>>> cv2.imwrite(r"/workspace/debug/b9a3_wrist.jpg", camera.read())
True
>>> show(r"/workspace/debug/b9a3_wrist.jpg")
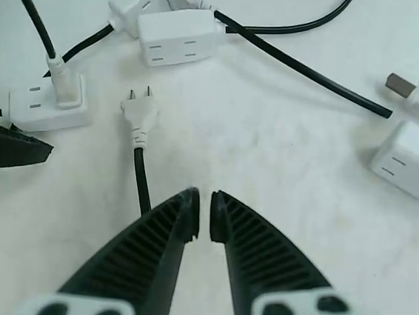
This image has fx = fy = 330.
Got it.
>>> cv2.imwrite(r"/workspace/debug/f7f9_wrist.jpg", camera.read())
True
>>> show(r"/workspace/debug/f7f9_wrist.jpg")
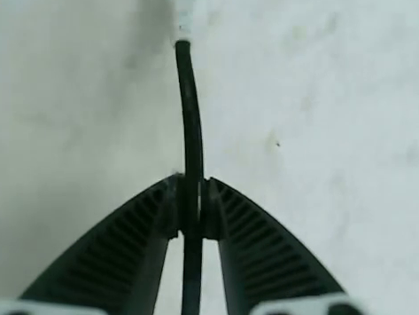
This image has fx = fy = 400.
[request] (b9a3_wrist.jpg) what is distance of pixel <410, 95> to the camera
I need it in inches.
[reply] 7.7
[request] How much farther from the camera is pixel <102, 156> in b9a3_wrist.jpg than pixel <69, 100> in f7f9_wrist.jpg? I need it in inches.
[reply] 1.6
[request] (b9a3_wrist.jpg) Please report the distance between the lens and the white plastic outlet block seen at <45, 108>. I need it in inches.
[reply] 8.0
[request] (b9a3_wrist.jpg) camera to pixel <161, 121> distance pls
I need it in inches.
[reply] 8.5
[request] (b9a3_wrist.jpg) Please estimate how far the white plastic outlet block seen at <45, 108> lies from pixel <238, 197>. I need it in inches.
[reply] 5.0
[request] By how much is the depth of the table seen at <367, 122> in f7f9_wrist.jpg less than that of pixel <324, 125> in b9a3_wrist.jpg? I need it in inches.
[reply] 1.2
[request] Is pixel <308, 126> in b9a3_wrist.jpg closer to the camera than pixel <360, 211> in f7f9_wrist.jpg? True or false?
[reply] false
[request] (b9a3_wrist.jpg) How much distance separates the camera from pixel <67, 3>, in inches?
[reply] 10.2
